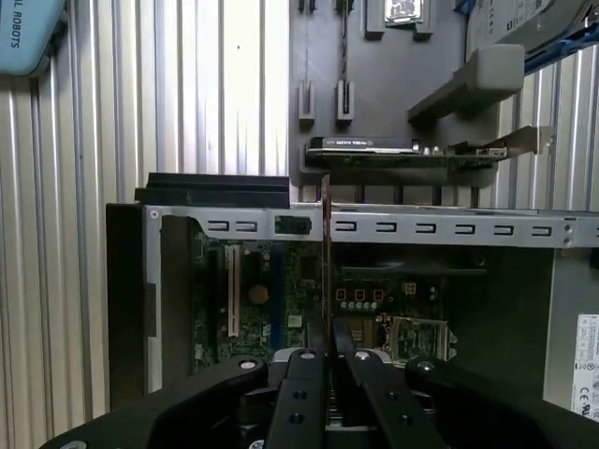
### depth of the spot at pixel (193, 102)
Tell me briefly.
0.358 m from the camera.

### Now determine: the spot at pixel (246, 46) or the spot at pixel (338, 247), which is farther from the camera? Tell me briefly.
It would be the spot at pixel (246, 46).

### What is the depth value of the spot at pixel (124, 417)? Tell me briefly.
Approximately 0.087 m.

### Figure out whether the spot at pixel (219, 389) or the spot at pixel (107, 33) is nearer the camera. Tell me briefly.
The spot at pixel (219, 389) is the nearer one.

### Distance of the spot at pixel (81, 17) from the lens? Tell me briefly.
Estimated at 0.349 m.

